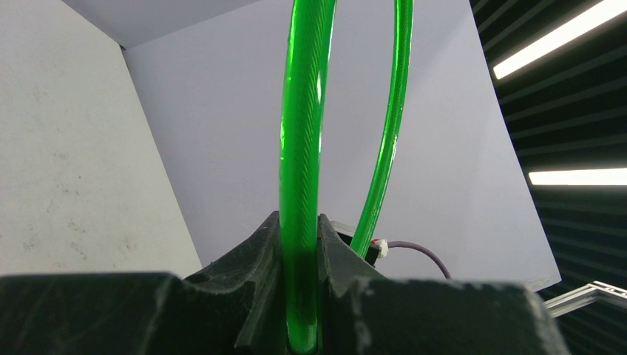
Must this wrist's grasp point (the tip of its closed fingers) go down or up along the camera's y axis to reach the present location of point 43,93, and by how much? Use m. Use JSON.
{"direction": "up", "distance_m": 0.144}

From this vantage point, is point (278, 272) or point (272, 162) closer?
point (278, 272)

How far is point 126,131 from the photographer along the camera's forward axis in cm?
65.8

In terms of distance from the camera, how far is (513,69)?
7.675ft

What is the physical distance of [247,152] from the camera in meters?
0.849

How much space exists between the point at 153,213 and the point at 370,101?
1.976 ft

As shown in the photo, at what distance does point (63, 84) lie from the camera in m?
0.512

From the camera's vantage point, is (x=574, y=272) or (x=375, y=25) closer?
(x=375, y=25)

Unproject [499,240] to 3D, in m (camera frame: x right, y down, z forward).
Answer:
(0.554, 0.175, 0.936)

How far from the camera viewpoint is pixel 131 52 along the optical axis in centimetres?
84.9

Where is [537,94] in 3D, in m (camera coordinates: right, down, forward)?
(1.644, -0.636, 2.307)

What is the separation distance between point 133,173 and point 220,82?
13.93 inches

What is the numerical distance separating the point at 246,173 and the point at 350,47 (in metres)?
0.439

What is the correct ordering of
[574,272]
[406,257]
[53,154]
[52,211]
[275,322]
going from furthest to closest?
[574,272]
[406,257]
[53,154]
[52,211]
[275,322]

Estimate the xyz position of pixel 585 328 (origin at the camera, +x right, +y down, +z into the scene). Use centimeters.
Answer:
(276.0, 147.3, 318.5)

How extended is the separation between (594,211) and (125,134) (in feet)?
10.189

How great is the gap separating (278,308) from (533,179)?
3140 mm

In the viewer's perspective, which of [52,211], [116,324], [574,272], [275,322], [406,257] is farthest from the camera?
[574,272]

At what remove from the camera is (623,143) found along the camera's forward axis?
6.391ft

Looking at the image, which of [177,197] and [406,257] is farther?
[406,257]

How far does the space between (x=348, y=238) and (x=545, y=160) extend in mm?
2927

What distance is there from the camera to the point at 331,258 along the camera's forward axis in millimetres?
89

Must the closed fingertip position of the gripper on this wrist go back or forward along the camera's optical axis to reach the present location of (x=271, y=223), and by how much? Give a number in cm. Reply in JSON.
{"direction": "back", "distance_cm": 2.6}

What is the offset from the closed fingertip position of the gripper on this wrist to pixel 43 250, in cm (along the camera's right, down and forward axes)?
(-30.3, 6.2, 21.4)

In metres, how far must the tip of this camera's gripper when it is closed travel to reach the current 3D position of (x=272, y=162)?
0.712

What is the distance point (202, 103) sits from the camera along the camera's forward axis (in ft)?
2.787

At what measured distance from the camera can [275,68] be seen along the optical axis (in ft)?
2.822
